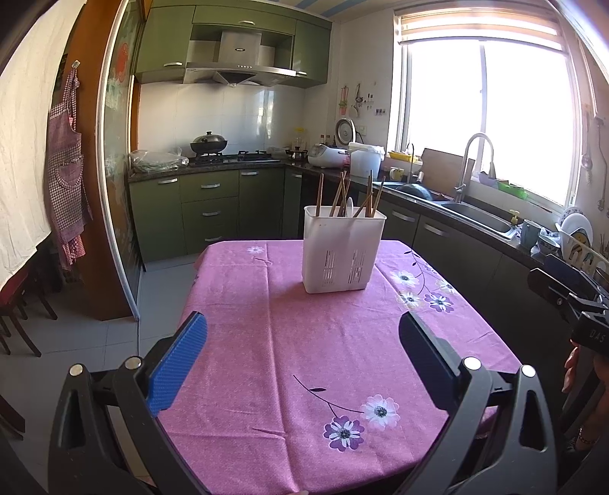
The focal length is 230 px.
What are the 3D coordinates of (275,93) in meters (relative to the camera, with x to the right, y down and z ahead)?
(-0.283, -1.630, 2.038)

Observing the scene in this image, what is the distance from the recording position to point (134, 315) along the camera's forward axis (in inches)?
44.19

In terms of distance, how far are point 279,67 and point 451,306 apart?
2.363m

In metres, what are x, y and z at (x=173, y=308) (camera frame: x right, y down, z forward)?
(-0.832, 0.378, 1.318)

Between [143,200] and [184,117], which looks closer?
[143,200]

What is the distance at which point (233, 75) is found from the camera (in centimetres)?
151.7

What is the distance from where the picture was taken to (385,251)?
0.641m

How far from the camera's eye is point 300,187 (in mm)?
1736

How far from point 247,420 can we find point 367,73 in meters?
2.224

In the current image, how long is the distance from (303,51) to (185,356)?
239.5cm

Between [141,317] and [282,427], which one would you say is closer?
[282,427]

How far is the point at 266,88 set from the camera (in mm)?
1970

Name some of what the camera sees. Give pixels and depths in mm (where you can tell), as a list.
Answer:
- pink flowered cloth (305, 350): 320 mm
- white spoon (349, 206)
- wok (208, 144): 1617 mm
- white slotted utensil holder (344, 250): 409 mm
- chair (15, 315)

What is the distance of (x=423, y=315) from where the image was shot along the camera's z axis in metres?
0.395

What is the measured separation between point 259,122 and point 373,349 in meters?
2.351

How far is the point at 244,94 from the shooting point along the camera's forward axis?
1890mm

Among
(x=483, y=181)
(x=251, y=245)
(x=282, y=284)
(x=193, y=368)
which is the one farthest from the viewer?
(x=483, y=181)

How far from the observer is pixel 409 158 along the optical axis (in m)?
1.428
